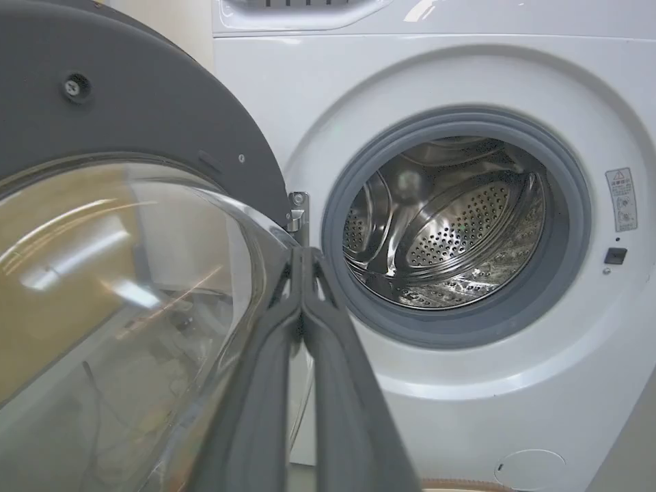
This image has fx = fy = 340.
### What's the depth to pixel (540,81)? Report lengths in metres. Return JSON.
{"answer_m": 0.365}

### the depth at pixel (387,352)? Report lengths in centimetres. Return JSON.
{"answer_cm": 52.9}

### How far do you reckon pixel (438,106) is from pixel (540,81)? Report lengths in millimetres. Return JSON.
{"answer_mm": 110}

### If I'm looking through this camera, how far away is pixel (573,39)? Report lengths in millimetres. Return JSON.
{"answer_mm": 338}

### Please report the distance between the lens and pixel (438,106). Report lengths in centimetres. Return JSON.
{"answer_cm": 38.6}

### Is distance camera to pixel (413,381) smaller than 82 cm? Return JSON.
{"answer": true}

